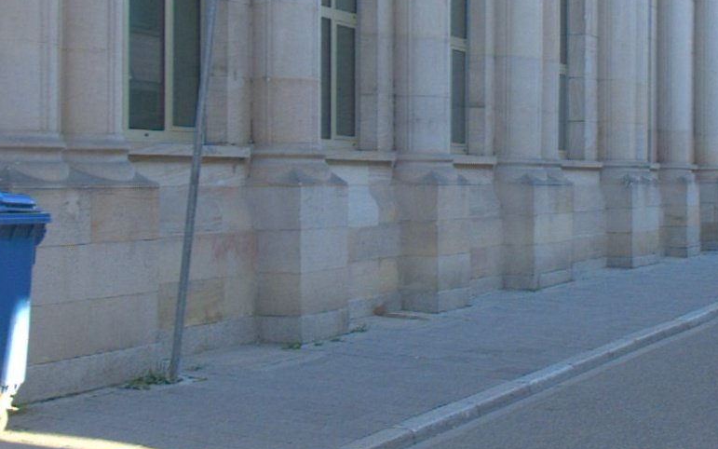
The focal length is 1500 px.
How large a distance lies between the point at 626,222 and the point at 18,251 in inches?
591

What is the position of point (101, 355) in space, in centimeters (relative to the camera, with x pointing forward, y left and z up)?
(1023, 169, -82)

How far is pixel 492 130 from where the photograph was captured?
60.0 ft

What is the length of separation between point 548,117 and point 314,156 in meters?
6.62

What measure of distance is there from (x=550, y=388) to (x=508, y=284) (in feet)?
22.3

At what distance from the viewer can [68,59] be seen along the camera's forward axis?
33.8 feet

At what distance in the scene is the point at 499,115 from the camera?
18.5 meters

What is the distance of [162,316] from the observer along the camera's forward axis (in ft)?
37.3

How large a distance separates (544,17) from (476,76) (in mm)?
1215

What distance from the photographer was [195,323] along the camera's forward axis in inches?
469

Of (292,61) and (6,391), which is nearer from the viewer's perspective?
(6,391)

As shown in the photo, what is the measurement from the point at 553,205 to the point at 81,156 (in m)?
9.46

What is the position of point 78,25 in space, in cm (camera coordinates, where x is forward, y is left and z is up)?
(1030, 187, 128)

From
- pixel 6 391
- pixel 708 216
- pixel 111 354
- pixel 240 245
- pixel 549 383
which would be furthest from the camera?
pixel 708 216

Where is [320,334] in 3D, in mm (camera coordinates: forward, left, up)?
(12981, 319, -897)

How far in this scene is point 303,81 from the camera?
13.0 metres

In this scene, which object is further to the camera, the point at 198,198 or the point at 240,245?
the point at 240,245

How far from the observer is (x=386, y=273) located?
15.2 m

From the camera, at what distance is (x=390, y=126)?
51.7 ft

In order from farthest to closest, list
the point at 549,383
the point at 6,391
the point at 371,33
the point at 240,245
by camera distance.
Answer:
1. the point at 371,33
2. the point at 240,245
3. the point at 549,383
4. the point at 6,391

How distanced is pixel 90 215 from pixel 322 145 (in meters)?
3.56

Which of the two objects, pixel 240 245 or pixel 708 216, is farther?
pixel 708 216

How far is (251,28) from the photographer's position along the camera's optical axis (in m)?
13.1
